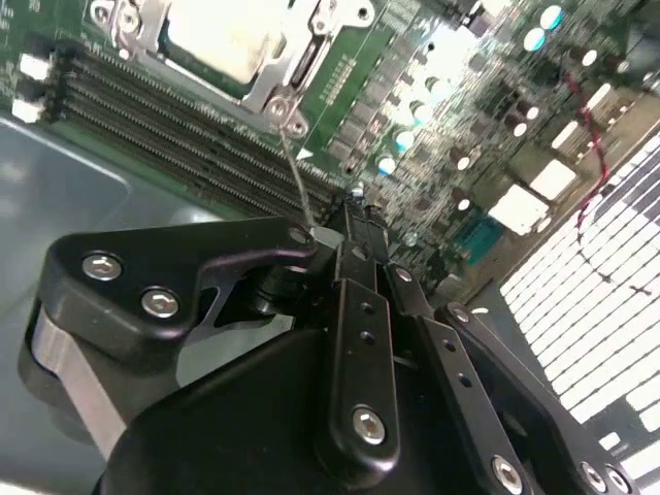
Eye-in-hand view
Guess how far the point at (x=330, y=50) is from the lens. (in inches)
6.9 inches
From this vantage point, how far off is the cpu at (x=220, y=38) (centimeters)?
16.7 centimeters
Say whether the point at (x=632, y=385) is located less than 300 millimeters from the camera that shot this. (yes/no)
yes
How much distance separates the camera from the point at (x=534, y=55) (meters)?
0.174 meters
